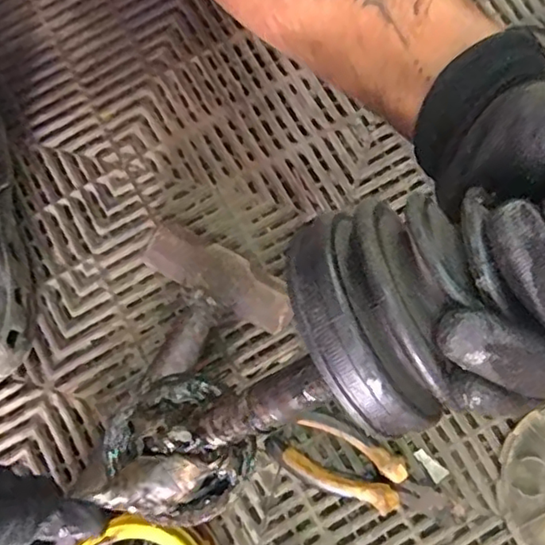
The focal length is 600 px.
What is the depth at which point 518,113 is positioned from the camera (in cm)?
19.2

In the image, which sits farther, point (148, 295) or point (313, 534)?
point (148, 295)

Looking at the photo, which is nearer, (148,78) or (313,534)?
(313,534)

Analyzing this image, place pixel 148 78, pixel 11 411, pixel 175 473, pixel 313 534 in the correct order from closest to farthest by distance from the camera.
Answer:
pixel 175 473
pixel 313 534
pixel 11 411
pixel 148 78

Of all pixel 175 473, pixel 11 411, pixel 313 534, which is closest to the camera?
pixel 175 473

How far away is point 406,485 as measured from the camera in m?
0.447

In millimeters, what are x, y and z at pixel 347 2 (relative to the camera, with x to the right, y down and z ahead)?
(32, -112, 255)

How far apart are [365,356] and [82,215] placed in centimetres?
40.6

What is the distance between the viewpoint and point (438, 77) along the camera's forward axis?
0.785ft

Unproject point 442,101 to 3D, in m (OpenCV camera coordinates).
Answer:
(0.068, -0.068, 0.241)

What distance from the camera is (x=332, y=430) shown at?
1.505 ft

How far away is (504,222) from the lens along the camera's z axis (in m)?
0.178

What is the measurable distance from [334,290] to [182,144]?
38.2 centimetres

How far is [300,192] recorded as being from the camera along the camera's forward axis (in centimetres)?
52.6

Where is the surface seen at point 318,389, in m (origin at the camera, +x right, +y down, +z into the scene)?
(0.021, 0.052, 0.264)

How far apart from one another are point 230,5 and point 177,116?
0.854 feet

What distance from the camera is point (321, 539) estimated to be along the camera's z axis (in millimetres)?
459

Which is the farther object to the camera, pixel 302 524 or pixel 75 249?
pixel 75 249

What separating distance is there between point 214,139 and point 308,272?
364mm

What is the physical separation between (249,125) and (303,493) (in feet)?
1.035

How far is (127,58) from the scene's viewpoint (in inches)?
22.22

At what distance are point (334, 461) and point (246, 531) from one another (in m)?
0.087

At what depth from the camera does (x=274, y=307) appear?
46.4 cm
